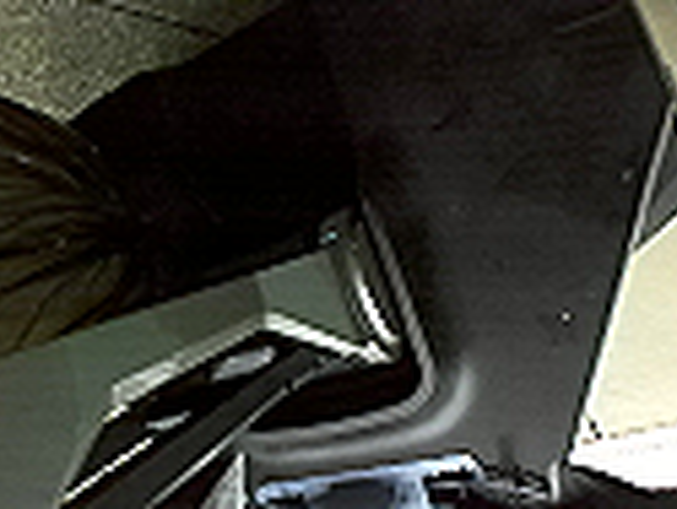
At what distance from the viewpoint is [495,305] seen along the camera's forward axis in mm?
385

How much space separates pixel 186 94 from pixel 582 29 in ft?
1.232

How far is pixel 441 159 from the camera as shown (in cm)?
40.0

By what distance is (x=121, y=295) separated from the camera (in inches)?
12.26

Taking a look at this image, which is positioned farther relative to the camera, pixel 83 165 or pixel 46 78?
pixel 46 78

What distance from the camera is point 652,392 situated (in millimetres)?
619

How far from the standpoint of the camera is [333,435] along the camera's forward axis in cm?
42.7

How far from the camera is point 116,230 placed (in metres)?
0.321

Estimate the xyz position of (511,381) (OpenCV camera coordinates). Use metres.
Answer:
(0.135, 0.099, 0.383)

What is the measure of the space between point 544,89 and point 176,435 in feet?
1.123

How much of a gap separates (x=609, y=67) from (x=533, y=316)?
0.188 meters

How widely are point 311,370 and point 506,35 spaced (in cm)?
29.1

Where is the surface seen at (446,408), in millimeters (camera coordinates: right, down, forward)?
(88, 126, 401)

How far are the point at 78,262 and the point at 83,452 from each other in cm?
17.6

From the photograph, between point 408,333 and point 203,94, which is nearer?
point 408,333

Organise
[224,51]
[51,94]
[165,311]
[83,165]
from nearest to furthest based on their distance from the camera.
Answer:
1. [165,311]
2. [83,165]
3. [224,51]
4. [51,94]

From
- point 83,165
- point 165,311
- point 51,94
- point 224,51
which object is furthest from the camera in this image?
point 51,94

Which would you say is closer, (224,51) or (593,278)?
(593,278)

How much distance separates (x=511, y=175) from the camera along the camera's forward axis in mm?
381

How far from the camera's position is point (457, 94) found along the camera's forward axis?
39.5 centimetres

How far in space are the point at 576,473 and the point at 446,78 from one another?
14.13 inches

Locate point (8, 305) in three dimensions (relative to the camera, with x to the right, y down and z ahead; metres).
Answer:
(-0.189, 0.030, 0.279)

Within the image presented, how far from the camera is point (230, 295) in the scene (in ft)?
0.825
